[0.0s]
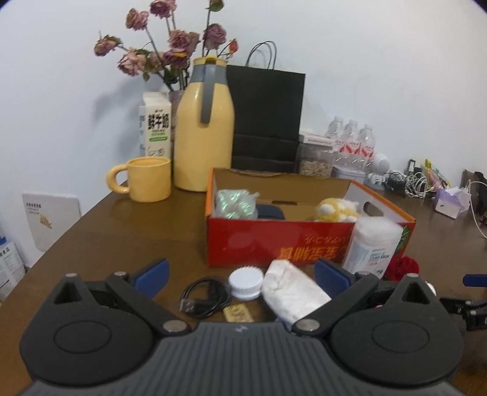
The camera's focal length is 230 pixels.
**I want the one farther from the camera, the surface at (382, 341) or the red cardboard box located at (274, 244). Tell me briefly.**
Farther: the red cardboard box located at (274, 244)

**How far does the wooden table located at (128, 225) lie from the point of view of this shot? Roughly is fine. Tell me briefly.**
34 cm from the camera.

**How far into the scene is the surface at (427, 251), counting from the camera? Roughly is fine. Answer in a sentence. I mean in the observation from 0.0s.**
I'd say 34 cm.

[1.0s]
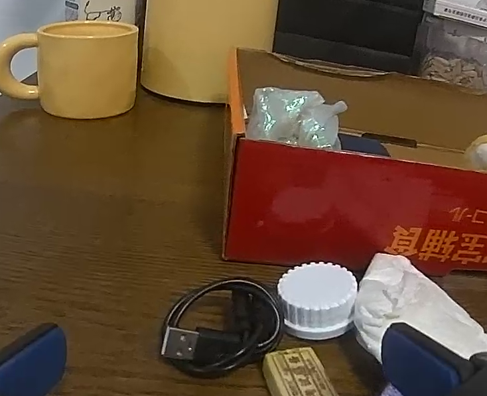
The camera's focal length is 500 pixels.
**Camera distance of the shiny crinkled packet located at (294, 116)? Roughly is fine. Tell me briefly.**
29 cm from the camera.

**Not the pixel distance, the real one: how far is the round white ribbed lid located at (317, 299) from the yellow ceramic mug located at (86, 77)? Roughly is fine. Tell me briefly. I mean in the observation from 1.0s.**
Around 30 cm.

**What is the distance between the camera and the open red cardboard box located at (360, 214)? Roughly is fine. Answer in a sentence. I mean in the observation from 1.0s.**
It's about 25 cm away.

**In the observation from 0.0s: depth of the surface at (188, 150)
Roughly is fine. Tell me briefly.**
Maybe 48 cm.

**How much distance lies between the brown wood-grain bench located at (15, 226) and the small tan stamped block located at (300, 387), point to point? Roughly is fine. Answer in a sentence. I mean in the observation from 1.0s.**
My estimate is 19 cm.

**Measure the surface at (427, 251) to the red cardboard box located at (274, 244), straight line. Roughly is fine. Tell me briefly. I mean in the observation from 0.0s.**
Approximately 34 cm.

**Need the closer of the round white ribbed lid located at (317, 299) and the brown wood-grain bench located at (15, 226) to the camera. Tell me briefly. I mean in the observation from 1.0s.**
Should be the round white ribbed lid.

